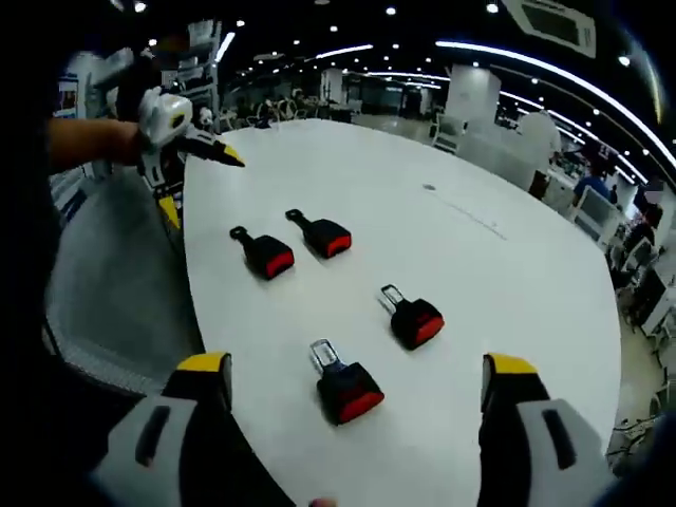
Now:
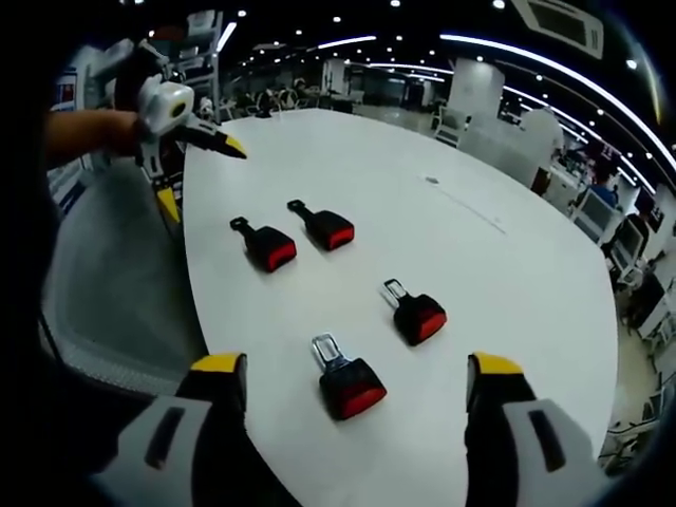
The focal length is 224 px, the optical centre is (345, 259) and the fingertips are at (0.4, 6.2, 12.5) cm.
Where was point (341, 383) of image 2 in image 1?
[338, 387]
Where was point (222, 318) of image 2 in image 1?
[220, 325]
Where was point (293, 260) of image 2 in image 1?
[291, 268]
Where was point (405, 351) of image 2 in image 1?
[402, 355]
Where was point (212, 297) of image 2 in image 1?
[211, 304]
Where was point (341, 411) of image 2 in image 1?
[339, 415]
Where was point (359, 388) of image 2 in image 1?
[356, 392]
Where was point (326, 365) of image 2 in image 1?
[324, 370]
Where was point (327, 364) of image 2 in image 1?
[325, 369]
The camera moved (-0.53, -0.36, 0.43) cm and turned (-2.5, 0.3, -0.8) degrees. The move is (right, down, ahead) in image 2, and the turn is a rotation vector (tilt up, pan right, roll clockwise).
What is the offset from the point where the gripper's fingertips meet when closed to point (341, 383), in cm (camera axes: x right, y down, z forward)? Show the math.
Same point in image 1: (338, 387)
Lens distortion: too large to triangulate
Depth by eye ≈ 17.4 cm
Right of the camera ≈ -0.3 cm
Down from the camera ≈ 10.8 cm
From the fingertips = (right, down, depth) - fingertips = (-0.3, 10.8, 17.4) - (0.4, 6.2, 12.5) = (-0.7, 4.6, 4.9) cm
Would closing now pinch that exact spot? no
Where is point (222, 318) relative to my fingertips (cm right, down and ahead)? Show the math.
Same point in image 1: (220, 325)
Lens distortion: too large to triangulate
Depth by eye ≈ 22.9 cm
Right of the camera ≈ -14.4 cm
Down from the camera ≈ 7.0 cm
From the fingertips = (right, down, depth) - fingertips = (-14.4, 7.0, 22.9) - (0.4, 6.2, 12.5) = (-14.8, 0.8, 10.4) cm
Would closing now pinch that exact spot? no
